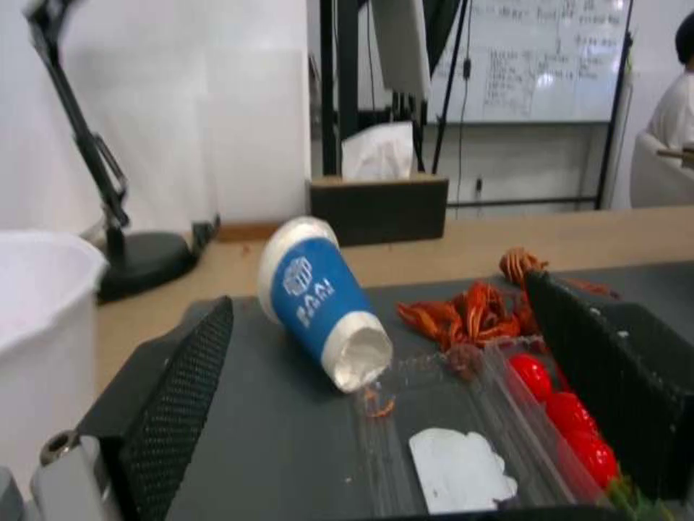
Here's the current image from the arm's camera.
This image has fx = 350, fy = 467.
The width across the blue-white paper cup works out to 7.1 centimetres.
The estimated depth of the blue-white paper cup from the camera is 29.2 centimetres.
